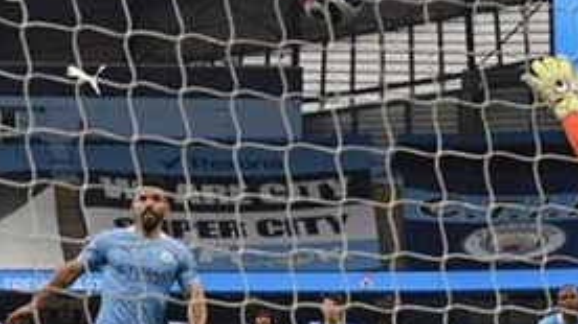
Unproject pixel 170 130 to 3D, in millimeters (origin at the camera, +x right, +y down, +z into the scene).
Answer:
(-1867, -494, 29857)

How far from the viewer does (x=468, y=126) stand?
29806 mm

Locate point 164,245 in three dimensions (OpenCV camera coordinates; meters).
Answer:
(-0.73, 0.49, 11.03)

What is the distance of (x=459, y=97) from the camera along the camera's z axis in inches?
1166

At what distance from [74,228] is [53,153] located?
1.29 m

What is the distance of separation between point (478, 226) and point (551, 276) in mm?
2417

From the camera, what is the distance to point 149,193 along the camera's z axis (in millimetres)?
10717

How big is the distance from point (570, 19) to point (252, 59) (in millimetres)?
11195

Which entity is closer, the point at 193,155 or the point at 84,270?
the point at 84,270

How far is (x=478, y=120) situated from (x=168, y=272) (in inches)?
743

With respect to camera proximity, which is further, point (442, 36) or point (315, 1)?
point (442, 36)

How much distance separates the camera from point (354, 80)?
3067 cm

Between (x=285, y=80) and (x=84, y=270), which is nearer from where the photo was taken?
(x=84, y=270)

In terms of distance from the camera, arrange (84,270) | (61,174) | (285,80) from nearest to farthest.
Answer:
(84,270) < (285,80) < (61,174)

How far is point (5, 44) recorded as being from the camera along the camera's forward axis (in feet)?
109

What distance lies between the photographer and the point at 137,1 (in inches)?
1268

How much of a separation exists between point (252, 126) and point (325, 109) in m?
1.56

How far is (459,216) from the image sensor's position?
31.8 m

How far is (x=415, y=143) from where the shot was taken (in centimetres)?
2968

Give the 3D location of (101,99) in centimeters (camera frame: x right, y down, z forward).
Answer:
(-265, -89, 2678)

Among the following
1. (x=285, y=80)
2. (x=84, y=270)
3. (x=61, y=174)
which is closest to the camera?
(x=84, y=270)

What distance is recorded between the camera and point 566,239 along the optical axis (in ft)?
101

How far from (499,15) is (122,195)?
21.8ft
